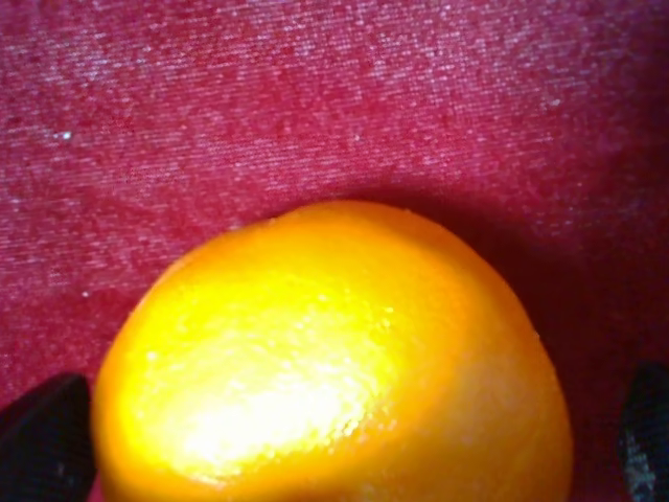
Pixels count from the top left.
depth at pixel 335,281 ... 9cm
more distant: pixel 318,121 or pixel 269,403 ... pixel 318,121
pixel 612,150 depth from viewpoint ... 12cm
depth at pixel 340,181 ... 12cm
